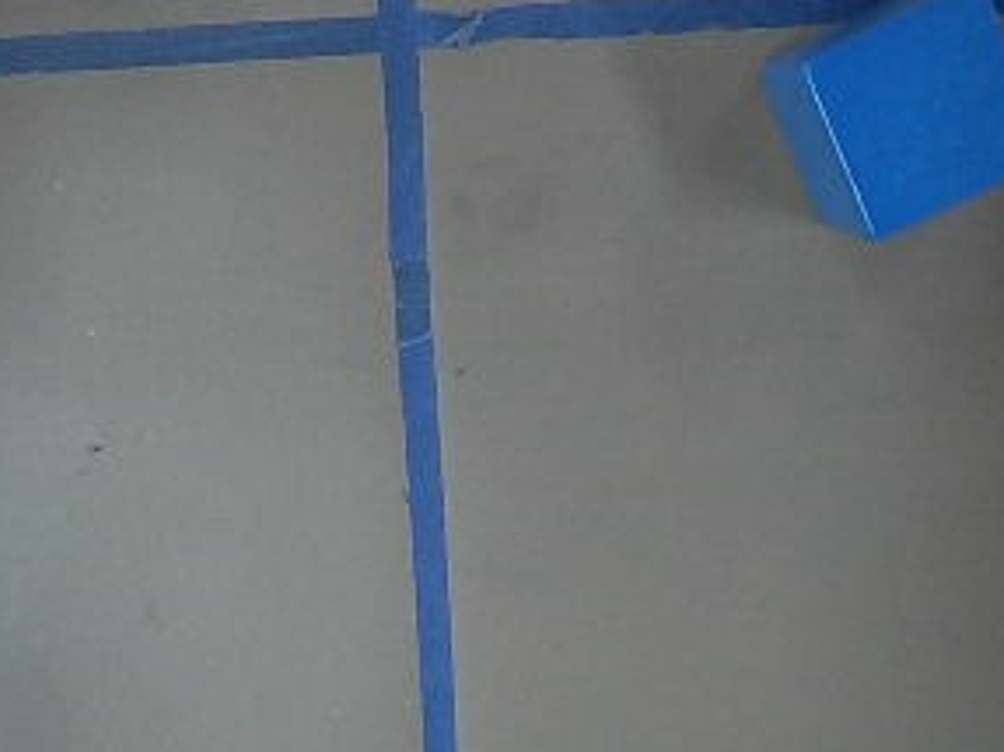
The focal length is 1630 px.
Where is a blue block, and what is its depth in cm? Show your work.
Location: (904, 117)
Opposite edges: (866, 23), (950, 204)
Apparent span = √((950 − 866)² + (204 − 23)²) = 200 px
Real span ≈ 4.9 cm
Distance = focal length × real span / apparent span = 1630 × 4.9 / 200 = 39.9 cm
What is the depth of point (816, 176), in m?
0.44
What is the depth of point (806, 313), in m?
0.47
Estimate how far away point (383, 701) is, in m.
0.49
